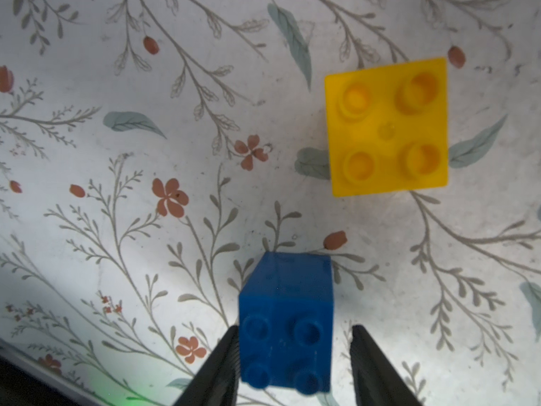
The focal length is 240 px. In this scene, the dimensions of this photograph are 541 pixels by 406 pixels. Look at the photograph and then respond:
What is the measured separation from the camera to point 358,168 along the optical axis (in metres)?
0.068

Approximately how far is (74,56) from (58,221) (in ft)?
0.257

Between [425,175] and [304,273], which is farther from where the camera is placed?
[304,273]

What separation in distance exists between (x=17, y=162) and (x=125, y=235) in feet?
0.222

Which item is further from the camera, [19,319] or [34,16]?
[19,319]

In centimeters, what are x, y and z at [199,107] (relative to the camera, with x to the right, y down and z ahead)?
(-3.2, -4.1, 11.2)

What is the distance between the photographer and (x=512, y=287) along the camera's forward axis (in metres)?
0.094

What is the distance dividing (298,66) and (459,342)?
0.138 meters

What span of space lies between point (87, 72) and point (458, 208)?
0.178 m

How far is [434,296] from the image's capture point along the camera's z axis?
0.333 ft

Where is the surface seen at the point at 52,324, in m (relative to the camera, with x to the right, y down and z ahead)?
(-0.125, 0.066, 0.150)

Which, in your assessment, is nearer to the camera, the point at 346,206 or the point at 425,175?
the point at 425,175

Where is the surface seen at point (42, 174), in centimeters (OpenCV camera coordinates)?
(-11.7, -1.4, 13.5)

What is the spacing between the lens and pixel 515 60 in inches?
3.22

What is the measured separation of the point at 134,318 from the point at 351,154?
0.462 ft

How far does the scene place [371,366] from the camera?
6.9 centimetres

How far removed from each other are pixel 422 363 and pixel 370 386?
2.41 inches

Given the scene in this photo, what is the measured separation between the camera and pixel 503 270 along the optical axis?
0.094 meters

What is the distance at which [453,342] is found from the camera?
0.103m

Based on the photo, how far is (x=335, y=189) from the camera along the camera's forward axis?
0.071 m

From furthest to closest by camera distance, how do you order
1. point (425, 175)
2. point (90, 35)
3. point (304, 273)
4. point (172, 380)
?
point (172, 380)
point (90, 35)
point (304, 273)
point (425, 175)

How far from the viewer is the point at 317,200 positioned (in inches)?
4.19

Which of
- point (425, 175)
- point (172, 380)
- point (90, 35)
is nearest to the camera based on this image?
point (425, 175)
